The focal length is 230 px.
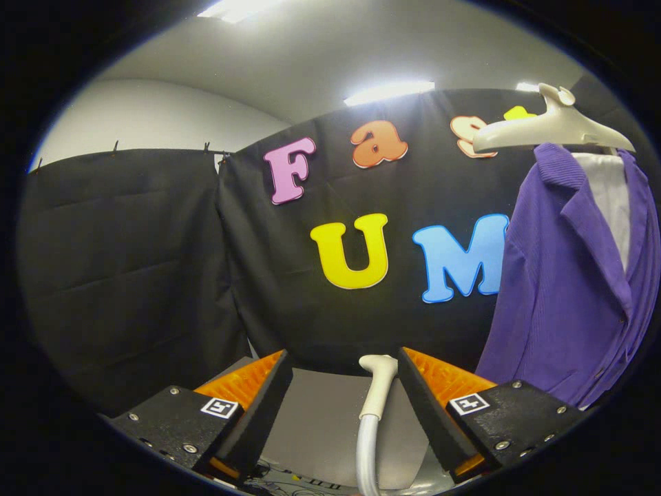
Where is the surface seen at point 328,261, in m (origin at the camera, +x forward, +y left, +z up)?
(0.876, 0.007, -0.060)

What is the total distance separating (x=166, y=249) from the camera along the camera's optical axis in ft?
2.584

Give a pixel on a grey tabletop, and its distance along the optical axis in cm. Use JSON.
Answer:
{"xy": [321, 420], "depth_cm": 28.2}

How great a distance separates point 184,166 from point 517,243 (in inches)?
50.32

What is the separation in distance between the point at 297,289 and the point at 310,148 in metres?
0.696

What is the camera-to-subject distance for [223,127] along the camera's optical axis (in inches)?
64.48

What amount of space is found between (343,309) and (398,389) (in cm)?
52.4

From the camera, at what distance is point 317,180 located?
0.894 m

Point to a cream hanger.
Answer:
(552, 127)

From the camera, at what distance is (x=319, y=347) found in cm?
87.1

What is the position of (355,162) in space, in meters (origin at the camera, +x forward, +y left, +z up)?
(0.837, -0.096, 0.393)

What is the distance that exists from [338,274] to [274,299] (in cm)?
31.5

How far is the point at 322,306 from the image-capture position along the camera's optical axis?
87.9 cm

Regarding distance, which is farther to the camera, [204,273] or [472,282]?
[204,273]

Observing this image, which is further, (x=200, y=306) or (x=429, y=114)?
(x=200, y=306)

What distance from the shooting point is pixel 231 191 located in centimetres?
101.8

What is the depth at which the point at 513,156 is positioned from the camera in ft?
1.810

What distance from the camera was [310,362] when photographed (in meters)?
0.890

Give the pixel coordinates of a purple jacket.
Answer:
(566, 289)
